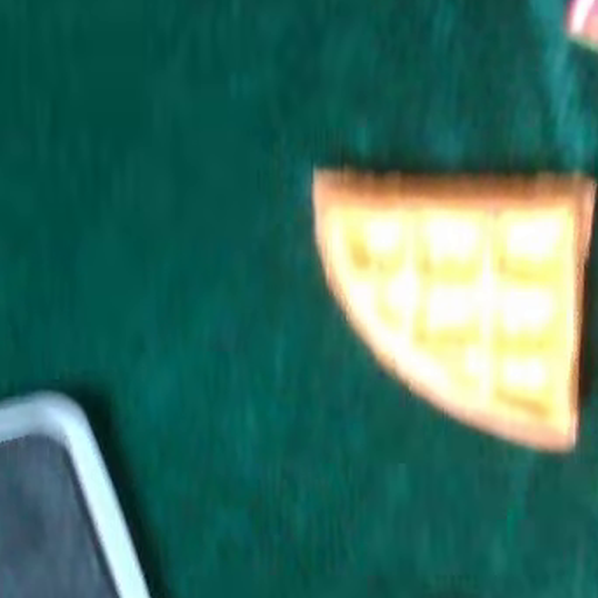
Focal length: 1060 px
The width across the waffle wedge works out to 7.6 centimetres.
